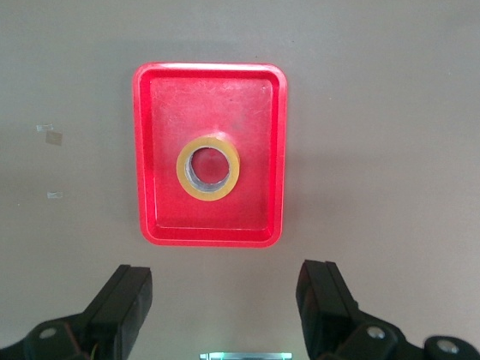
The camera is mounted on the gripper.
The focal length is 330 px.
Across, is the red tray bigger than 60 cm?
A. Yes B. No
B
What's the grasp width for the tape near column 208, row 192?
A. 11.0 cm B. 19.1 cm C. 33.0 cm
A
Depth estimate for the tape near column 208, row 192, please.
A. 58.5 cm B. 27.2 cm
A
